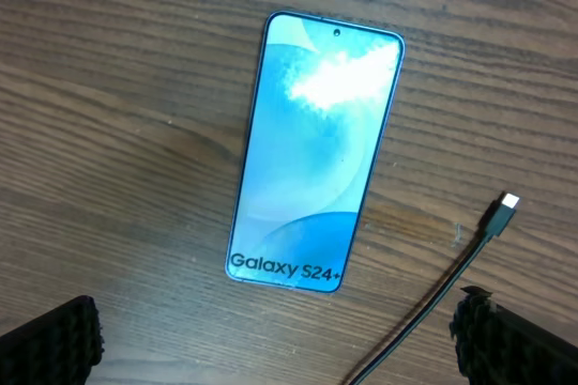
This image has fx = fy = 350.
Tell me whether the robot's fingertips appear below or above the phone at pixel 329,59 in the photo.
Below
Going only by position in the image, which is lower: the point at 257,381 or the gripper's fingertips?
The point at 257,381
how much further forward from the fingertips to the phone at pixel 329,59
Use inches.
5.0 in
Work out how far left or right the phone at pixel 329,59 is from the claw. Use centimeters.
Right 3.3 cm
